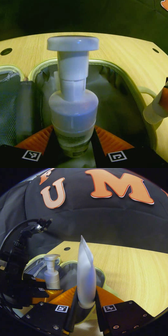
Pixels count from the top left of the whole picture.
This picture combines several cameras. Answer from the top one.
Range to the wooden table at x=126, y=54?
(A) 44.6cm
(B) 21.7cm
(A)
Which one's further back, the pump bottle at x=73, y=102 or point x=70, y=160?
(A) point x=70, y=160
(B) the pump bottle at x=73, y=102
(A)
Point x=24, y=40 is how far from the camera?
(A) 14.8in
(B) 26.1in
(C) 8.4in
(A)
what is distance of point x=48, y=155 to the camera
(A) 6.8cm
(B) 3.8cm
(A)
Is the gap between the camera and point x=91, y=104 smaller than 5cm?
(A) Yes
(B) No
(B)
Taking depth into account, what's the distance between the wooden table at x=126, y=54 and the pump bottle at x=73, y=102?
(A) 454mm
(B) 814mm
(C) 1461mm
(A)
